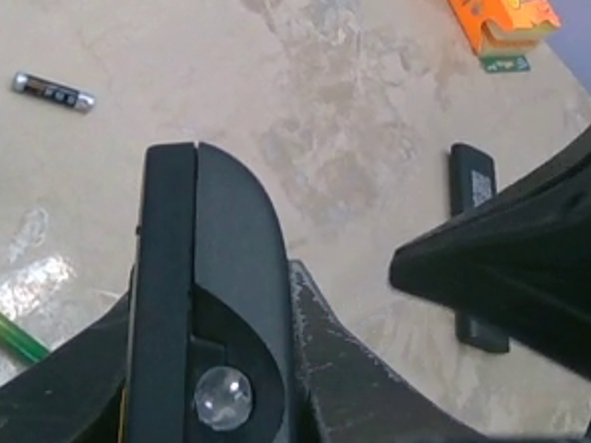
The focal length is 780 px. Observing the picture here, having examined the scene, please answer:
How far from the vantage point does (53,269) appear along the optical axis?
376 mm

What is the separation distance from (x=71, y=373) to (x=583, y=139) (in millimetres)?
198

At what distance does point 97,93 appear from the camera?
0.43m

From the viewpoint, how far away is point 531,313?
0.26 m

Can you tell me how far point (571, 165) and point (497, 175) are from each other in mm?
382

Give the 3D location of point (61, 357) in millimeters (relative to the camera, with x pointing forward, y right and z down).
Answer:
(94, -28, 16)

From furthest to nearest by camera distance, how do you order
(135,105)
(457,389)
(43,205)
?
(457,389)
(135,105)
(43,205)

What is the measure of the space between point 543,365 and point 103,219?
325mm

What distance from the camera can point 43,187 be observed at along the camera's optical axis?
1.278ft

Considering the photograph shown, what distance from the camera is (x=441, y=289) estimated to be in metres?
0.27

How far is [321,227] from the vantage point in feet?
1.59

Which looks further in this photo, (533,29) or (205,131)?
(533,29)

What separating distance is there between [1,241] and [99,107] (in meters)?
0.10

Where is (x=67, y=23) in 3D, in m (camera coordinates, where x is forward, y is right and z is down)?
(0.436, -0.131, -0.114)

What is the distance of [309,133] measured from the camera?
51.2 centimetres

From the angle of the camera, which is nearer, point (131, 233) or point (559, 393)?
point (131, 233)

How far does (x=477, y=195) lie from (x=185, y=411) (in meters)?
0.52

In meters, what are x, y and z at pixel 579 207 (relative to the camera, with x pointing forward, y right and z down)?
(0.224, 0.081, -0.004)

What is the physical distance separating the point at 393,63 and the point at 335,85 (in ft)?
0.24

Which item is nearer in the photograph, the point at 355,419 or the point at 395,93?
the point at 355,419

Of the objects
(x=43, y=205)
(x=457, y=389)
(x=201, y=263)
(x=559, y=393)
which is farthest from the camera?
(x=559, y=393)

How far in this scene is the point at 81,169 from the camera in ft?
1.33

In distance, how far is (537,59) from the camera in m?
0.73
